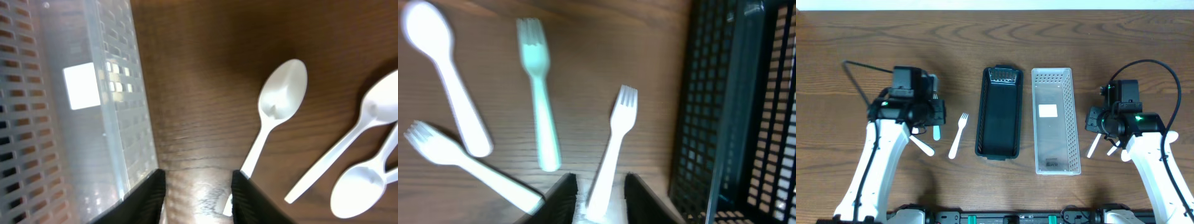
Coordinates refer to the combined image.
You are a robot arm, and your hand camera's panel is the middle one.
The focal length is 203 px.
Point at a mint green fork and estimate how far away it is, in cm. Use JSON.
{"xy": [540, 112], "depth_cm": 21.9}
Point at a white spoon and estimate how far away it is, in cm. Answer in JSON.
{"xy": [451, 81], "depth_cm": 20.1}
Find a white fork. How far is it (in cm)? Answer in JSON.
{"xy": [612, 143], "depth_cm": 23.8}
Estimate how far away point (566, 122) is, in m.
0.227
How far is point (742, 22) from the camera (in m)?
0.161
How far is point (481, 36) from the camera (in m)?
0.203
